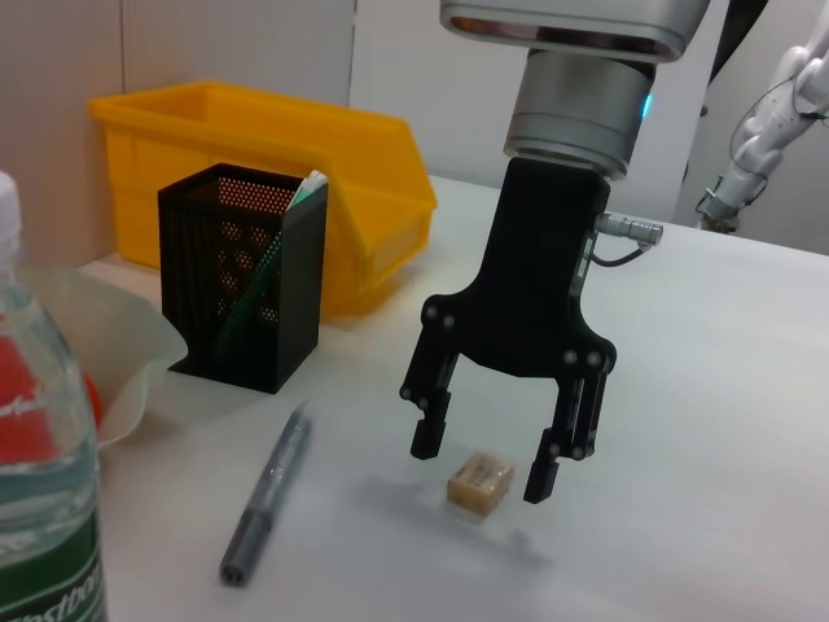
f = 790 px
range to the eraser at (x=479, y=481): 38 centimeters
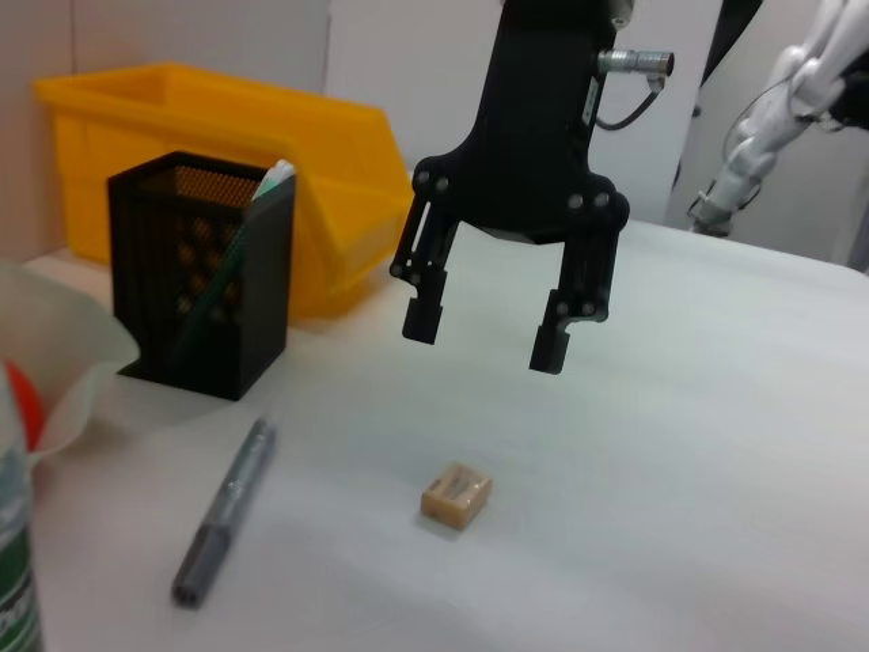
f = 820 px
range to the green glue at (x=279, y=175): 44 centimeters
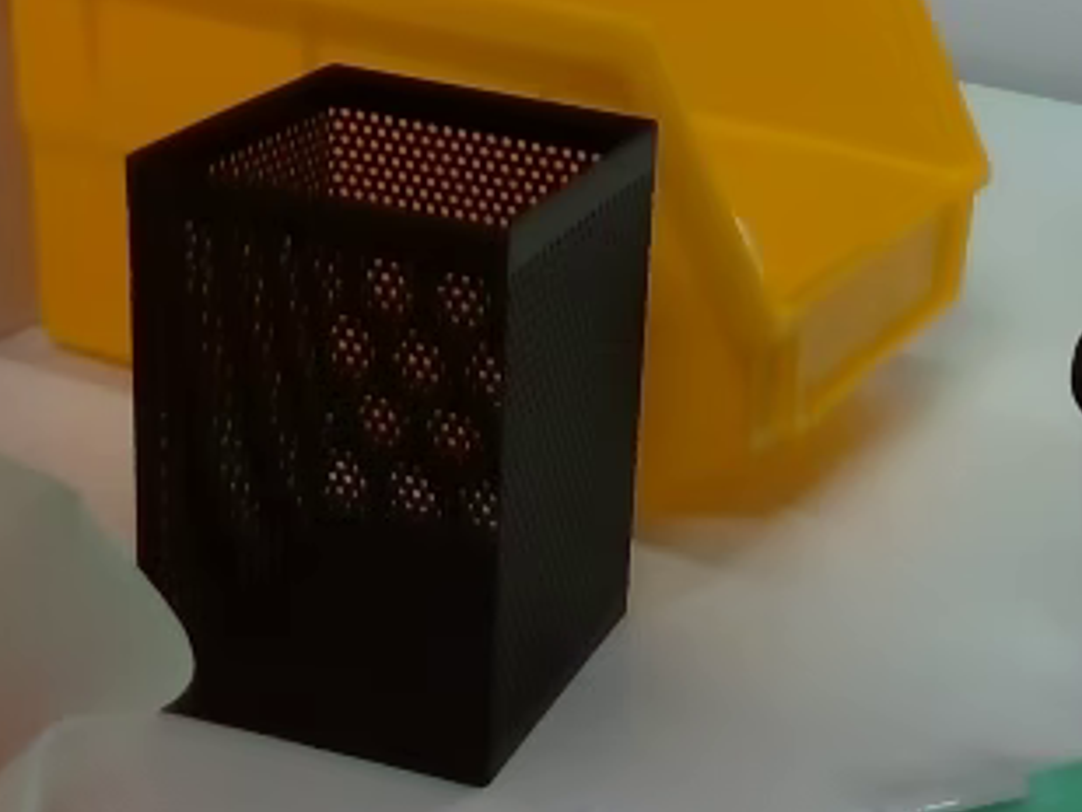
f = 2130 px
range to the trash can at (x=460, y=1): 46 centimeters
